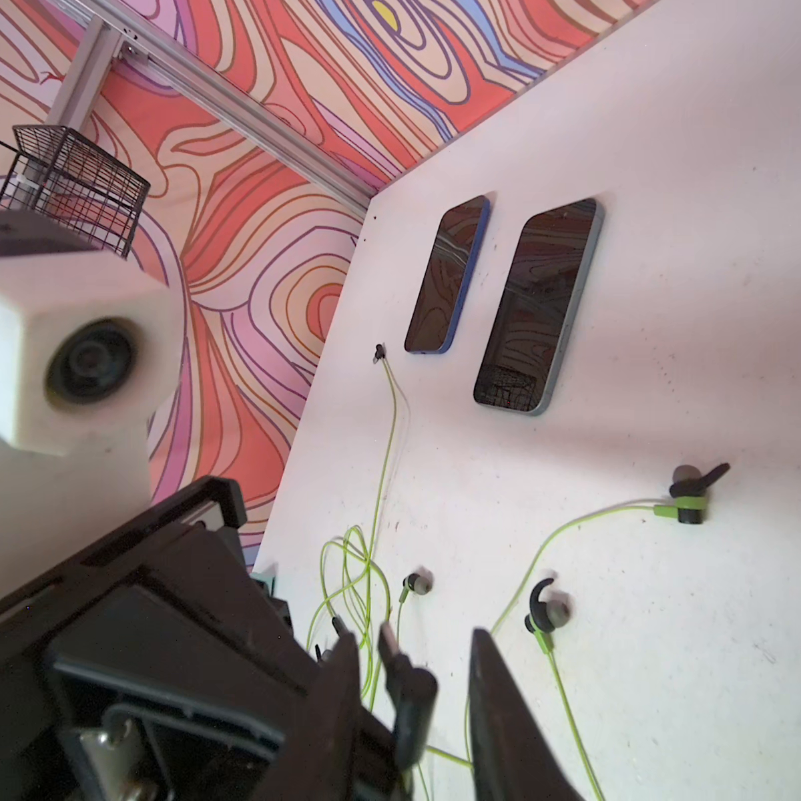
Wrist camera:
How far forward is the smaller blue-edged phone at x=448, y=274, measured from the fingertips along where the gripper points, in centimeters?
Roughly 38.6 cm.
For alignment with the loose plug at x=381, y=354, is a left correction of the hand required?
Yes.
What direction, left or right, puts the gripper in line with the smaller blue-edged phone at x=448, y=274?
Right.
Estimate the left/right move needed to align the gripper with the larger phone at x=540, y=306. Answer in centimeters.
Right 8.8 cm.
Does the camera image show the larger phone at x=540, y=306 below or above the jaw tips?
Above.
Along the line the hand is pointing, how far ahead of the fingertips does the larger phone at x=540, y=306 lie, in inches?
Roughly 10.2 in.
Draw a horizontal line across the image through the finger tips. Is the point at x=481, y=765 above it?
No.
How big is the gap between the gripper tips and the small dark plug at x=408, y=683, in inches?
Roughly 0.2 in.
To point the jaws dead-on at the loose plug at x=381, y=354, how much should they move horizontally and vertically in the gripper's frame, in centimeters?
Left 4.5 cm, down 9.8 cm.
